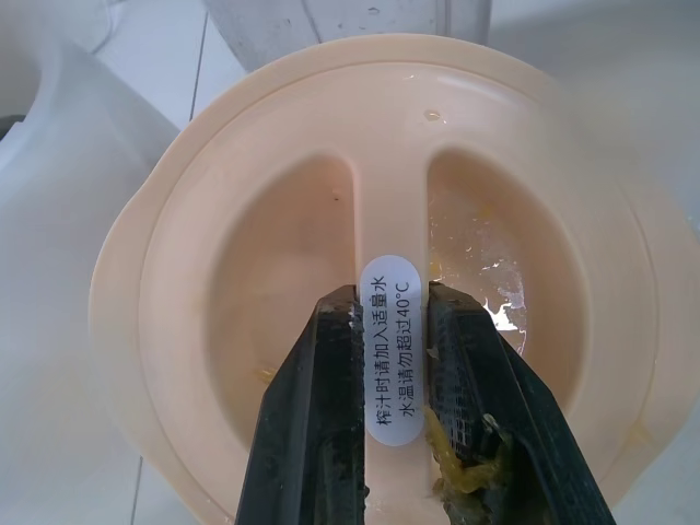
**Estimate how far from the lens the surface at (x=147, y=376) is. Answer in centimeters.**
10.8 cm

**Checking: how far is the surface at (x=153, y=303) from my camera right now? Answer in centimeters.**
10.8 cm

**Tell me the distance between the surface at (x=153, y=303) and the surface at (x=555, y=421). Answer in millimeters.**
91 mm

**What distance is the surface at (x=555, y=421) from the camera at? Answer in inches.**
2.5 in

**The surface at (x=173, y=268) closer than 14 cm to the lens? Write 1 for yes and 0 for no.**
1

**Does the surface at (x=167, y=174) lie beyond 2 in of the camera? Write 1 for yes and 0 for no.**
1

